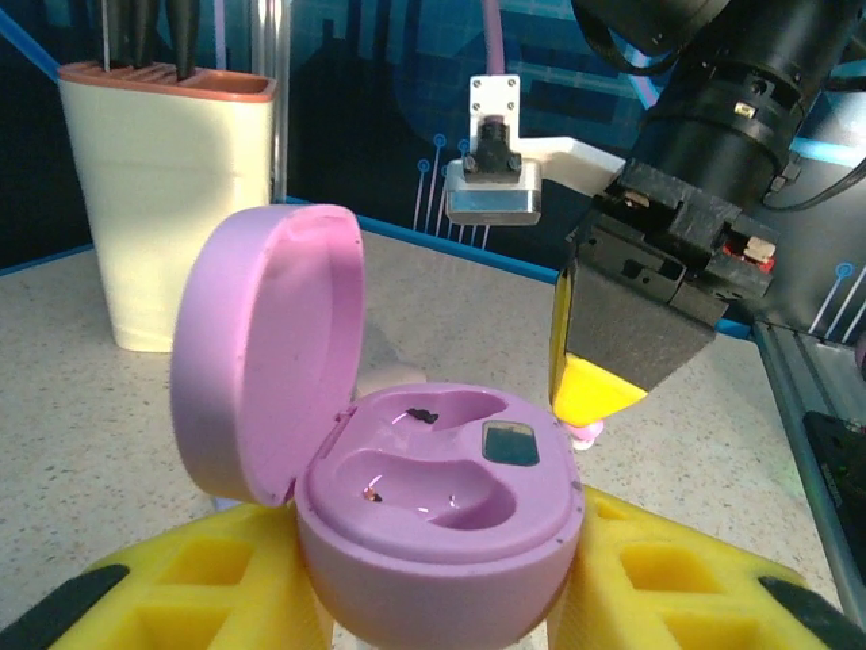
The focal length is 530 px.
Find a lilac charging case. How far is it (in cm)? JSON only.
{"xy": [437, 493], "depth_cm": 7.4}
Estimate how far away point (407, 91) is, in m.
0.72
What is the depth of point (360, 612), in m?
0.06
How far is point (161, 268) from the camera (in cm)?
38.5
